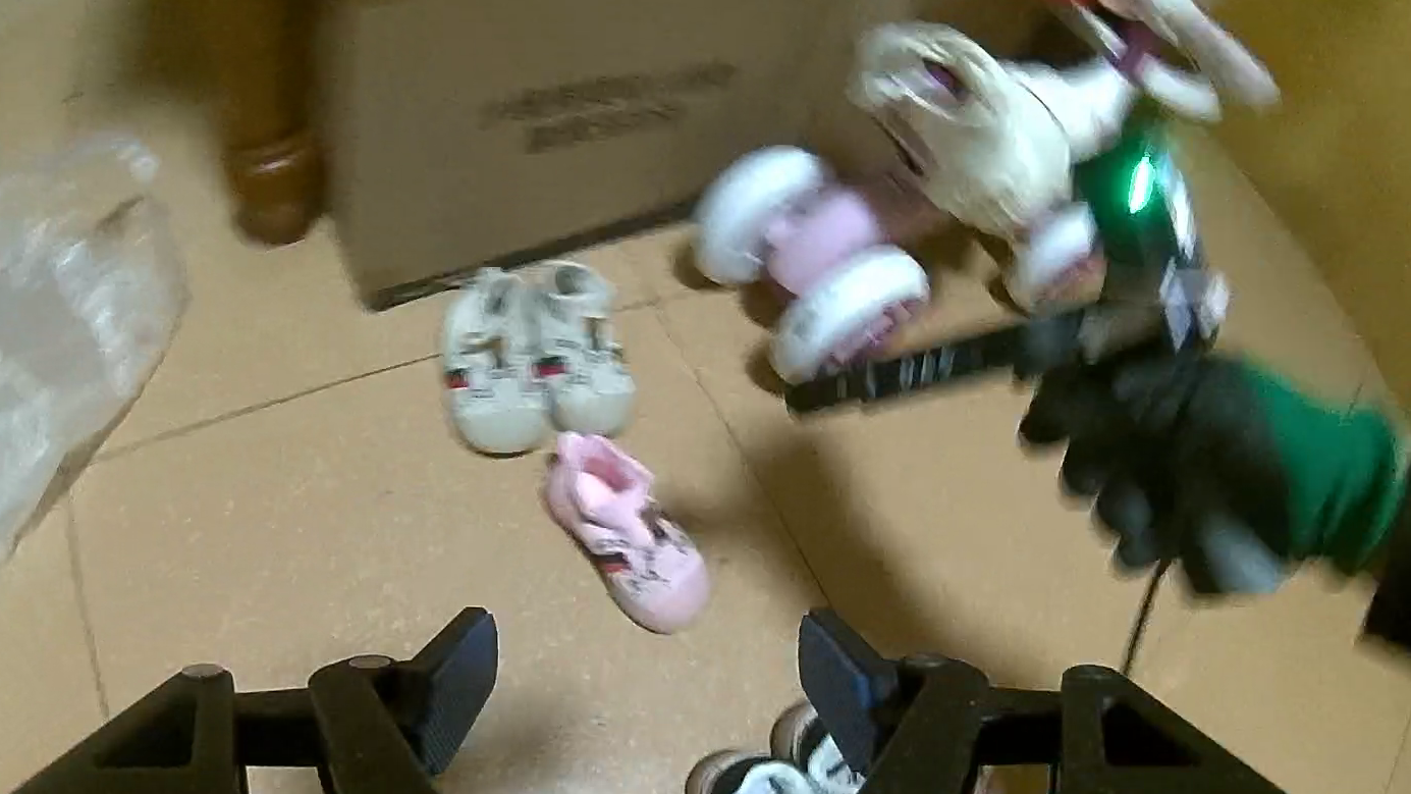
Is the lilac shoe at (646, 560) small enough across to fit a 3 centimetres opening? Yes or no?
no
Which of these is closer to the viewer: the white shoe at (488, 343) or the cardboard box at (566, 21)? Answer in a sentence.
That's the cardboard box.
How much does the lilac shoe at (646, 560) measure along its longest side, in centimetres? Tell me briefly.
Somewhere around 15 centimetres.
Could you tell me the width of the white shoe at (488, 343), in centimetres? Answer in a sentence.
It measures about 6 centimetres.
